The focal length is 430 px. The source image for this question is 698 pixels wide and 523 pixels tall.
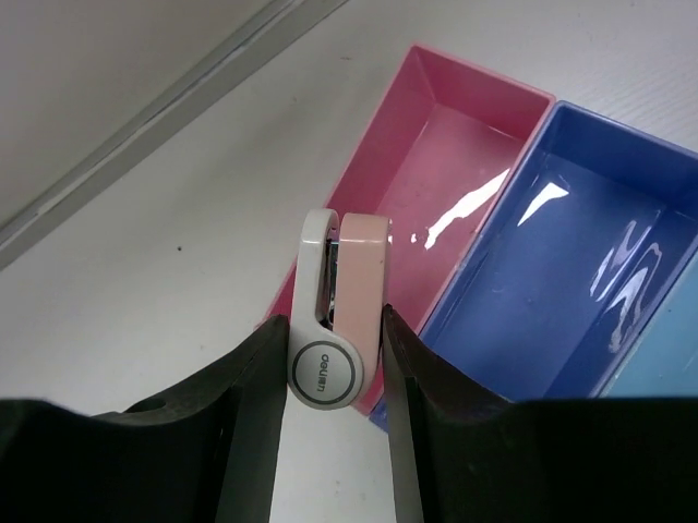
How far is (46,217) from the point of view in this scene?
39.3cm

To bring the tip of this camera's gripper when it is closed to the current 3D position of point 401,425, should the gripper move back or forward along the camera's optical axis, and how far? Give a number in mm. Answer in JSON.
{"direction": "back", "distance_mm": 62}

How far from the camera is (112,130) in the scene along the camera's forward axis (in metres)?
0.369

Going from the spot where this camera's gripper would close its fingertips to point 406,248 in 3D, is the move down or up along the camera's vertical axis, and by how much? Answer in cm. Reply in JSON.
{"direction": "up", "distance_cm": 2.9}

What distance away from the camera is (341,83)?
295 mm

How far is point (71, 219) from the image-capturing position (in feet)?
1.239

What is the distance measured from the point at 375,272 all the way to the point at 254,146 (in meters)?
0.218

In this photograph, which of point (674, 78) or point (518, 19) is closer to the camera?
point (674, 78)

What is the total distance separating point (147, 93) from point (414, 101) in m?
0.238

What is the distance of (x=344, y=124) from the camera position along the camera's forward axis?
29.3 cm

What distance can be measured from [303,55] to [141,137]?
0.155 meters

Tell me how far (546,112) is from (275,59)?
0.693 ft

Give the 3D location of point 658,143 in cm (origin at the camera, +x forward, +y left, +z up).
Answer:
(17.0, -12.3, 4.9)

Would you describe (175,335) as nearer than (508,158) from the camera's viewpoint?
No

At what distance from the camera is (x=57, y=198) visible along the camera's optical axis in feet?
1.280

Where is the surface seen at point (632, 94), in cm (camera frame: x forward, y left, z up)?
(23.5, -15.5, 9.4)

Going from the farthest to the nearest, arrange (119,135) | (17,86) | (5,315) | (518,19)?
1. (5,315)
2. (119,135)
3. (17,86)
4. (518,19)

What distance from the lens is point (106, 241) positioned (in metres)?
0.362

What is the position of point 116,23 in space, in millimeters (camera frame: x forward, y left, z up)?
(286, 158, 162)

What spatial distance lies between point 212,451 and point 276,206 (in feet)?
0.835

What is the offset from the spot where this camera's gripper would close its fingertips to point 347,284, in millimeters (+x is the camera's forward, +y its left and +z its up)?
(-15, -4, 13)

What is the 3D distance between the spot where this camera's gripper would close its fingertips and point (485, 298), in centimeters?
13.0

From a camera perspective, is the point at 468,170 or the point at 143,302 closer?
the point at 468,170

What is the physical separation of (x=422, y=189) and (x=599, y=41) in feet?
0.419

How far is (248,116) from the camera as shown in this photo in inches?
12.57

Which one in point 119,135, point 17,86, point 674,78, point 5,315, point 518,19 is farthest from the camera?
point 5,315

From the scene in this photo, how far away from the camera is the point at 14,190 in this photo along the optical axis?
0.391m
